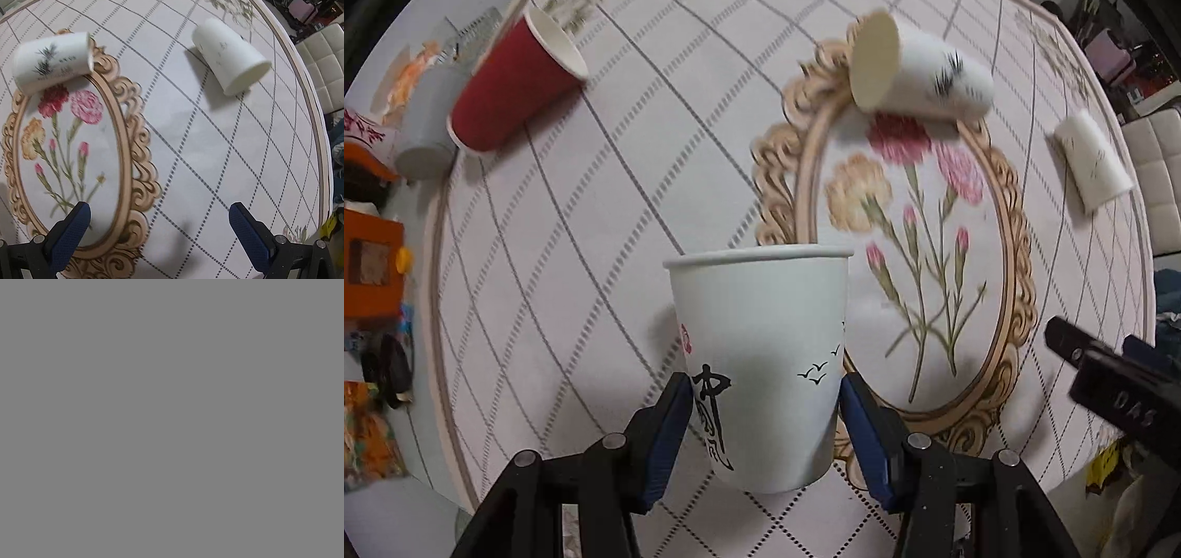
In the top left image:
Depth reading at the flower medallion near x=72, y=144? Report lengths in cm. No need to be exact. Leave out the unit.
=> 17
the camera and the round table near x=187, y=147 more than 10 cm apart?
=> yes
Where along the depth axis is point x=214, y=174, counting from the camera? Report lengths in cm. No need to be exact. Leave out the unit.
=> 19
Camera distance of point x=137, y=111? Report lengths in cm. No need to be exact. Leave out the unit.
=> 19
